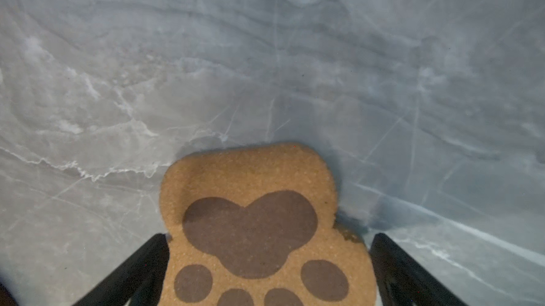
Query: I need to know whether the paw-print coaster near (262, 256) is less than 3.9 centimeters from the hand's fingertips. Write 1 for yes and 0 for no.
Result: 1
